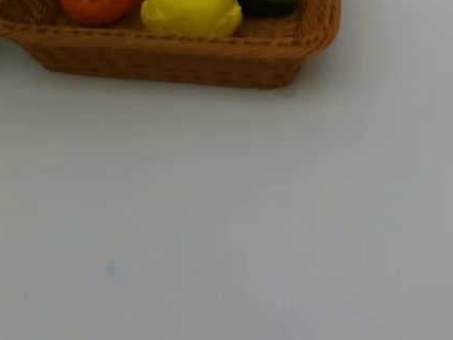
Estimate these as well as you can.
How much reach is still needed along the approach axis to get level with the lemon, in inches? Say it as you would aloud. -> Seventeen inches.
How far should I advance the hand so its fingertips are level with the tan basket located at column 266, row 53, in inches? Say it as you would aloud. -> Fifteen inches.
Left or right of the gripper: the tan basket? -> Right.
